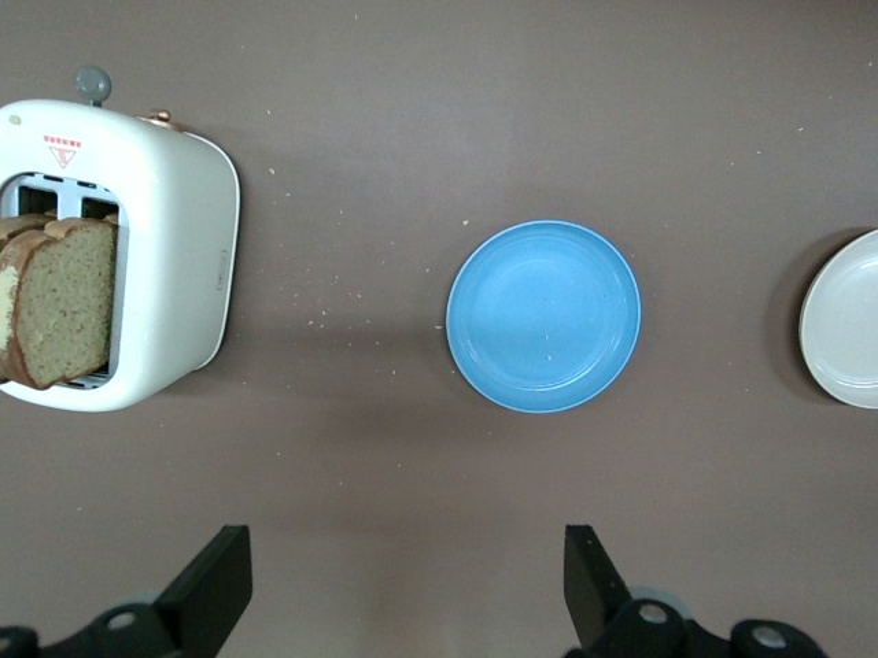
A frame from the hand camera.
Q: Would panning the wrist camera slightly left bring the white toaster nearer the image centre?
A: yes
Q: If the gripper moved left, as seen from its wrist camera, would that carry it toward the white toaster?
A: yes
